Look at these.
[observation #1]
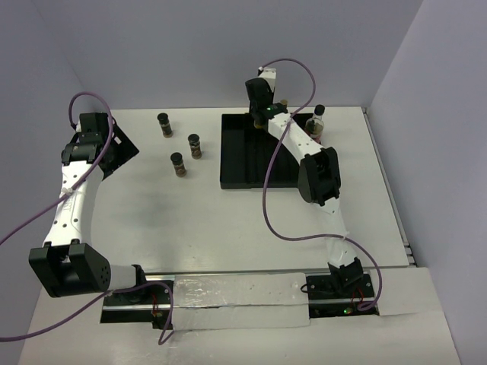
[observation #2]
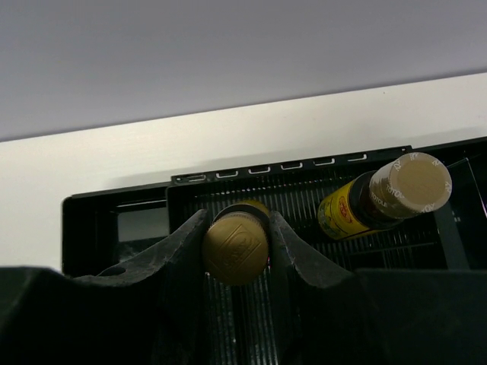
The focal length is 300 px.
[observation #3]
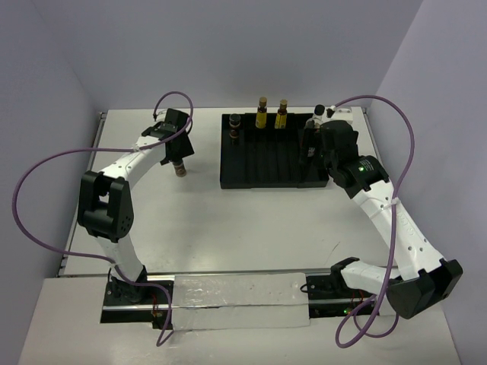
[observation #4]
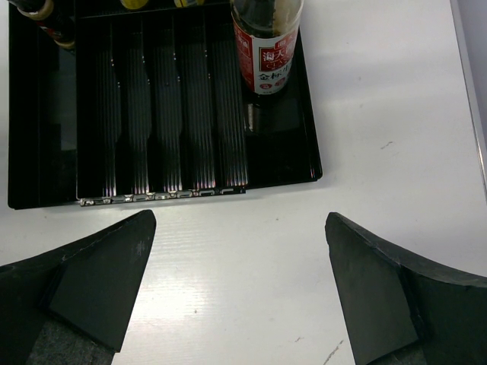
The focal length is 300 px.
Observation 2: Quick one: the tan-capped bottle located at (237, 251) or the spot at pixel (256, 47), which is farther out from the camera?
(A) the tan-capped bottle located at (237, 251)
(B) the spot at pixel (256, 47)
B
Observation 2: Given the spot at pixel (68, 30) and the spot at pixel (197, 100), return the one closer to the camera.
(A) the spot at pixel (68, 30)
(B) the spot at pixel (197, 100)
A
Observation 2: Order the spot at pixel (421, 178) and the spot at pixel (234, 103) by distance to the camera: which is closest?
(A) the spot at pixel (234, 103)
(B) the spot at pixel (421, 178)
B
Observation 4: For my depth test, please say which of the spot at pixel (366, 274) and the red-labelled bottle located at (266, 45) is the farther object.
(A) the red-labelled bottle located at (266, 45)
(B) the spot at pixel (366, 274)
A
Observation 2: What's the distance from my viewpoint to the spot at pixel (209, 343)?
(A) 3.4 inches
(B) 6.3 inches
A
